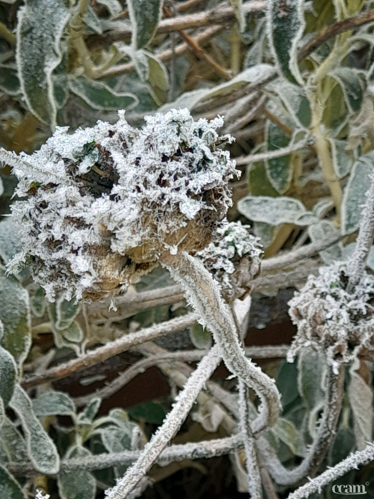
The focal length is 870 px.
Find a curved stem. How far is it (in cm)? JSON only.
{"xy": [223, 332], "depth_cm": 16.6}
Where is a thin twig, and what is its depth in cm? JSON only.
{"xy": [132, 456], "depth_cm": 22.9}
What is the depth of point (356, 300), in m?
0.199
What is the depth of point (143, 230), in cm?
14.4
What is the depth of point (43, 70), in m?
0.237
